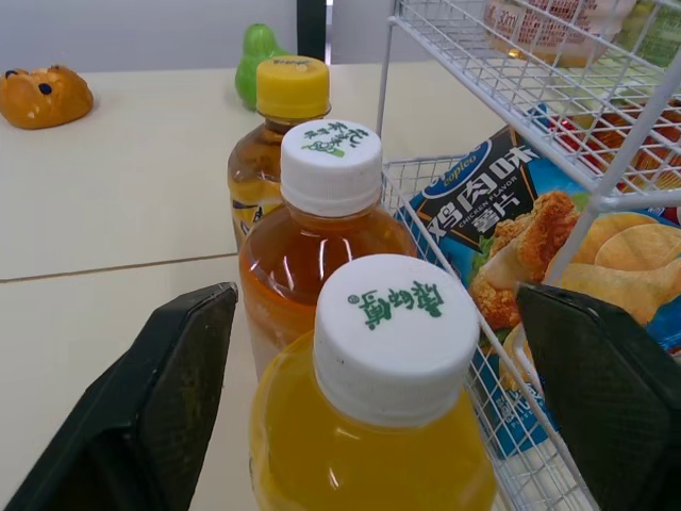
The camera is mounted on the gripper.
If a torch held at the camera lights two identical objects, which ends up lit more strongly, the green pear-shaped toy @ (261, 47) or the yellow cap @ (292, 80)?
The yellow cap.

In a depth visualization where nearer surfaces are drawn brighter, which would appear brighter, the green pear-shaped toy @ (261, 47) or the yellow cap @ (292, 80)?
The yellow cap.

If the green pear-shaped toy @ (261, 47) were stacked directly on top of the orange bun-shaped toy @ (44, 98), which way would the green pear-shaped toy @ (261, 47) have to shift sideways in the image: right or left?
Left.

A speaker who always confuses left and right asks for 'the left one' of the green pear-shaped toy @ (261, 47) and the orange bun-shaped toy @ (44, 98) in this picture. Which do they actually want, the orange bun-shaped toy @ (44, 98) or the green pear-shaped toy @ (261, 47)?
The green pear-shaped toy.

